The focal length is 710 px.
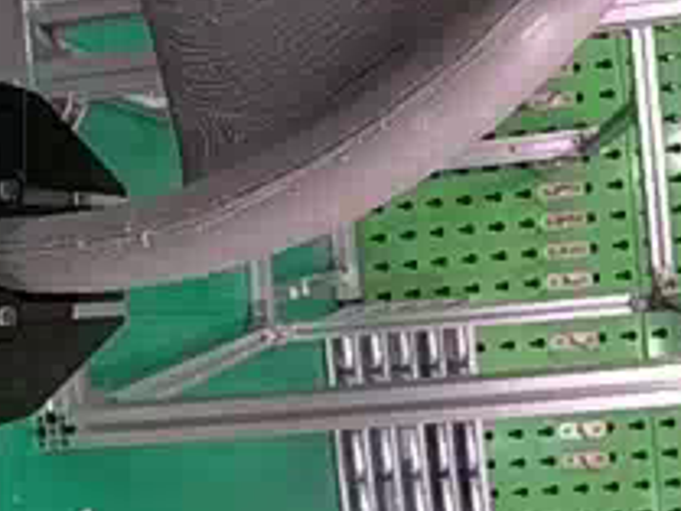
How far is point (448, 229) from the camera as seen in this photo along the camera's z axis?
1174 millimetres

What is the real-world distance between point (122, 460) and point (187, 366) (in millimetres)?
89

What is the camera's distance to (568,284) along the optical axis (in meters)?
1.14

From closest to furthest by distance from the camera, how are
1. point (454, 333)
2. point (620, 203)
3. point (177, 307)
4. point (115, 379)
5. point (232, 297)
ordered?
point (115, 379), point (177, 307), point (232, 297), point (454, 333), point (620, 203)

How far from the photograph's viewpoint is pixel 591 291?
3.700 feet

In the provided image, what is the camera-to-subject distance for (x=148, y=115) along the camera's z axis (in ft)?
1.90

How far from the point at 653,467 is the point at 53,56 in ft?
3.56

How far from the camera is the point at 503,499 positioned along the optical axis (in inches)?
45.89

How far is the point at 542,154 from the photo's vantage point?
1.11m

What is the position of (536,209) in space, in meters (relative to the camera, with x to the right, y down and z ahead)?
(0.325, -0.076, 1.145)

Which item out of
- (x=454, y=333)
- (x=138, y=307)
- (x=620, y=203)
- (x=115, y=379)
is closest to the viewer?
(x=115, y=379)

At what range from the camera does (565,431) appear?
114.3 cm

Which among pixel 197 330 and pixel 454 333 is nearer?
pixel 197 330

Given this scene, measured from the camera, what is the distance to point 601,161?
1.12 meters

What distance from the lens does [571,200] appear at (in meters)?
1.13

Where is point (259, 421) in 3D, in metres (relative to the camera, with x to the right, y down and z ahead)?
(-0.042, 0.087, 0.376)

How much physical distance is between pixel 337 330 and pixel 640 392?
0.44 metres

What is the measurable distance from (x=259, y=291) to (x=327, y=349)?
31.0cm

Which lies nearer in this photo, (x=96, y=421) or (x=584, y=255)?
(x=96, y=421)

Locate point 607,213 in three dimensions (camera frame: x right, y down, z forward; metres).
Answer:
(0.440, -0.070, 1.122)

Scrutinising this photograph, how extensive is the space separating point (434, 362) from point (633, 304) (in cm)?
39.4

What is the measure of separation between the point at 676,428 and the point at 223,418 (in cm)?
97.2

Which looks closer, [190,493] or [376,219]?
[190,493]
